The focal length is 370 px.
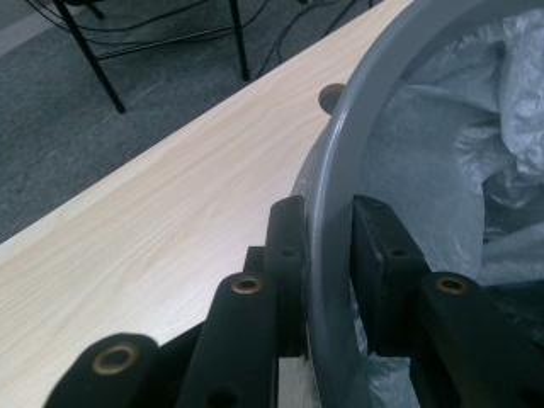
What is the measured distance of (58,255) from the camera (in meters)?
0.389

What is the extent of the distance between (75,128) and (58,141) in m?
0.066

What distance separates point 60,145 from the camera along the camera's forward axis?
1.193 metres

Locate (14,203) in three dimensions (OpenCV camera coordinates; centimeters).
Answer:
(-75.8, -0.2, 112.6)

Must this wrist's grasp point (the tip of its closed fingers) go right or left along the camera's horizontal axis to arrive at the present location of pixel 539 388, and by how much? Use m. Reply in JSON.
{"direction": "right", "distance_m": 0.019}

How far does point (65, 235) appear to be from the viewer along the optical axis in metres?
0.397

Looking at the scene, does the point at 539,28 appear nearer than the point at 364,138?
No

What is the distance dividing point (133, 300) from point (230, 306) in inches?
13.51

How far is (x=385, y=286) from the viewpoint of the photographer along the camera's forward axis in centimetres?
7.2

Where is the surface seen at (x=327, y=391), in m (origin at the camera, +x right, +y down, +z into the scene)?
(0.013, 0.043, 0.084)

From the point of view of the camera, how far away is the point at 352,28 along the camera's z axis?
0.494 metres

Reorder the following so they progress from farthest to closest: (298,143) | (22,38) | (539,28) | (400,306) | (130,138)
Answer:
1. (22,38)
2. (130,138)
3. (298,143)
4. (539,28)
5. (400,306)

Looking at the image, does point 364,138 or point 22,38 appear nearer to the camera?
point 364,138

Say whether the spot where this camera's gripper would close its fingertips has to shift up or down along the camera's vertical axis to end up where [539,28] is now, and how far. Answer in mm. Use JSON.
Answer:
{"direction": "up", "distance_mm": 79}

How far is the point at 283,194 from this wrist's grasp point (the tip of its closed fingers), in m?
0.298

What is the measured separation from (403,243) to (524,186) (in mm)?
155

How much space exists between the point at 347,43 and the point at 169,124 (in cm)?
84.8

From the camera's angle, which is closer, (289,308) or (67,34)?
(289,308)

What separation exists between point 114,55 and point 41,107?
0.293 metres

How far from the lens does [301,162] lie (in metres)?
0.424

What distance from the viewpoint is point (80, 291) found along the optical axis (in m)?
0.376

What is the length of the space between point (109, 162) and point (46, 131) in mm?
244

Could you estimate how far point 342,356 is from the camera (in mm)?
87

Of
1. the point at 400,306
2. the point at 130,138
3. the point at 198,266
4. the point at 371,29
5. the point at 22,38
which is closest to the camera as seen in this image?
the point at 400,306

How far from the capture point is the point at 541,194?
0.188 metres

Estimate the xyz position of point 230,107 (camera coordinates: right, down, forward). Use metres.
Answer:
(-0.050, -0.116, 0.451)

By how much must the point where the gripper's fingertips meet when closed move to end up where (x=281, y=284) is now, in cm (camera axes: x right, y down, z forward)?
(-1.4, 0.9, -3.7)
